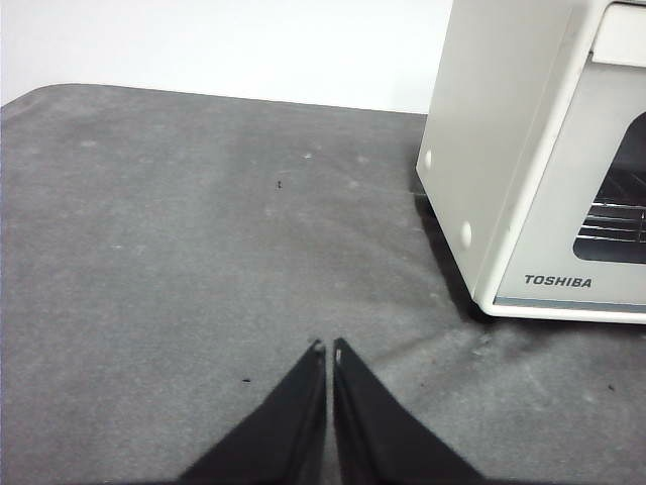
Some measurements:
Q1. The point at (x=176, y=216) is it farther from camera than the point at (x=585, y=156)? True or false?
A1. True

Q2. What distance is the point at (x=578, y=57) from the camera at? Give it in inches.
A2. 7.9 inches

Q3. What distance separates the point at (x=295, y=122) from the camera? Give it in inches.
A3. 24.5 inches

